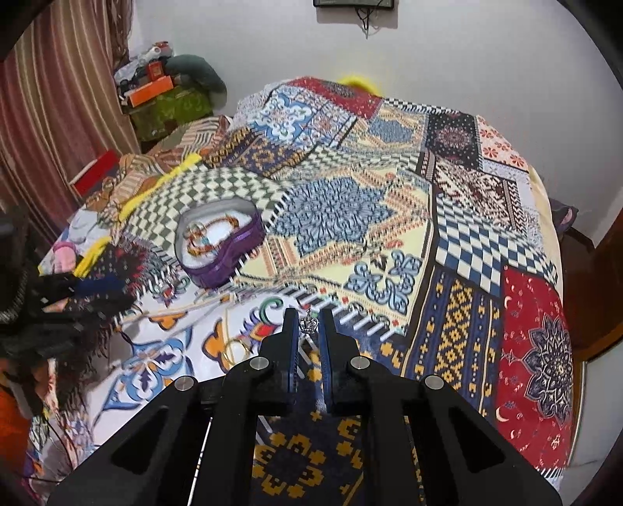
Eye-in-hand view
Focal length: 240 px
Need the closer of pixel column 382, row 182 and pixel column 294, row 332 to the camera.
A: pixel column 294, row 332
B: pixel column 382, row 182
A: pixel column 294, row 332
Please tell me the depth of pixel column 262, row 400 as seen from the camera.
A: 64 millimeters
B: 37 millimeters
A: 64 millimeters
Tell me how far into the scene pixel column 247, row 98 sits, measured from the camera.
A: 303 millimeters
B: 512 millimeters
B: 512 millimeters
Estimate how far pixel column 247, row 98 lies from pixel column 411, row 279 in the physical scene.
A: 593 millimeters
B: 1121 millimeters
A: 593 millimeters
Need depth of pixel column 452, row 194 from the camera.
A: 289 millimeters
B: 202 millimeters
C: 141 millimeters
A: 289 millimeters
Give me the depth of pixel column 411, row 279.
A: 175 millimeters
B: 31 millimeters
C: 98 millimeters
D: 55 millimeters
A: 175 millimeters
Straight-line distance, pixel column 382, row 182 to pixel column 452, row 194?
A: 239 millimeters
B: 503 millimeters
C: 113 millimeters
C: 113 millimeters
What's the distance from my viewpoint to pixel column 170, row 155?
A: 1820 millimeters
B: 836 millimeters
B: 836 millimeters
